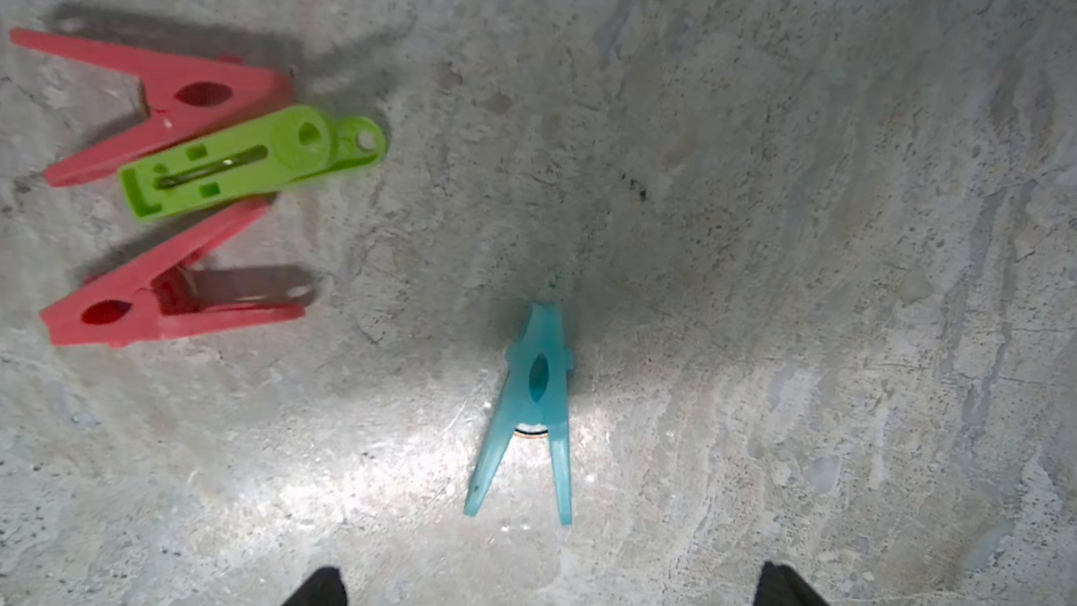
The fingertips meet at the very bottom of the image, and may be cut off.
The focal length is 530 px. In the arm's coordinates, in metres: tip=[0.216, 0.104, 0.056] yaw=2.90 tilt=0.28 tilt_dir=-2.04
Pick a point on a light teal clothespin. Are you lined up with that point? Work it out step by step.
Light teal clothespin: at (533, 401)
Where the gripper would land: (525, 448)
Error right in the picture ≈ 0.002 m
Error up in the picture ≈ 0.017 m
Picture right, in the arm's axes = (cos(yaw), sin(yaw)) = (cos(2.90), sin(2.90)) = (-0.971, 0.239)
Picture up, in the arm's axes = (-sin(yaw), cos(yaw)) = (-0.239, -0.971)
Move = error right * picture right + error up * picture up = 0.002 * (-0.971, 0.239) + 0.017 * (-0.239, -0.971) = (-0.006, -0.016) m
Goal = tip + move = (0.216, 0.104) + (-0.006, -0.016) = (0.210, 0.088) m
Distance to move = sqrt((-0.006)^2 + (-0.016)^2) = 0.017 m
Lined up (within 0.02 m)? 0.017 < 0.02, so yes
